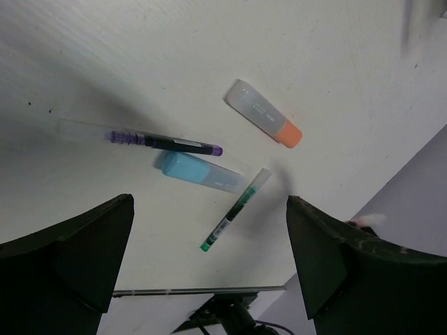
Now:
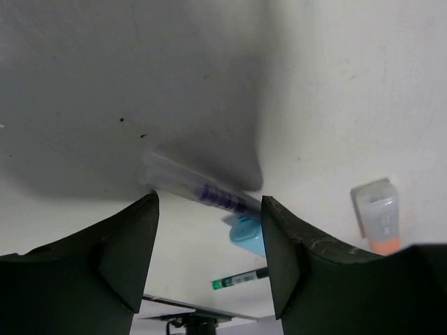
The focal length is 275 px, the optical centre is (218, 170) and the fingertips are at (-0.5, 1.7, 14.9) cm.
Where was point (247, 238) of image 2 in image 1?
[171, 165]
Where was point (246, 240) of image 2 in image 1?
[172, 168]
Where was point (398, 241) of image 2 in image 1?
[294, 126]
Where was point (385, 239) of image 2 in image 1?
[280, 127]
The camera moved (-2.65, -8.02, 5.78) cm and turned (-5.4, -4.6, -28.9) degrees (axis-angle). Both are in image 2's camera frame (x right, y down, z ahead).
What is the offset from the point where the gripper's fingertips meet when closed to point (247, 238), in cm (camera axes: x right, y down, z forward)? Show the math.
In image 1: (171, 165)
Lens distortion: small
With the camera's turn undone = (171, 165) rotated by (5.4, 4.6, 28.9) degrees = (207, 123)
Shift in y = 123 - 238 = -115 px
Pixels from centre = 123 - 170 = -47 px
Depth = (focal length × move down - pixels from centre × move ahead) / shift = (275 × (-8.02) - (-47) × 5.78) / (-115) = (-2205.5 - (-271.66)) / (-115) = -1933.84 / (-115) = 16.8 cm
Right of the camera = (x - centre x) × depth / focal length = (247 - 218) × 16.8 / 275 = 1.8 cm
Down from the camera = (y - centre y) × depth / focal length = (238 - 170) × 16.8 / 275 = 4.2 cm
From the fingertips = (right, down, depth) - fingertips = (1.8, 4.2, 16.8) - (-0.5, 1.7, 14.9) = (2.3, 2.5, 1.9) cm
Between the fingers? no
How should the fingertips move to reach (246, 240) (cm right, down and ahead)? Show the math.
In image 1: (172, 168)
Lens distortion: small
With the camera's turn undone = (172, 168) rotated by (5.4, 4.6, 28.9) degrees = (206, 127)
Shift in y = 127 - 240 = -113 px
Pixels from centre = 127 - 170 = -43 px
Depth = (focal length × move down - pixels from centre × move ahead) / shift = (275 × (-8.02) - (-43) × 5.78) / (-113) = (-2205.5 - (-248.54)) / (-113) = -1956.96 / (-113) = 17.3 cm
Right of the camera = (x - centre x) × depth / focal length = (246 - 218) × 17.3 / 275 = 1.8 cm
Down from the camera = (y - centre y) × depth / focal length = (240 - 170) × 17.3 / 275 = 4.4 cm
From the fingertips = (right, down, depth) - fingertips = (1.8, 4.4, 17.3) - (-0.5, 1.7, 14.9) = (2.3, 2.7, 2.4) cm
Between the fingers? no
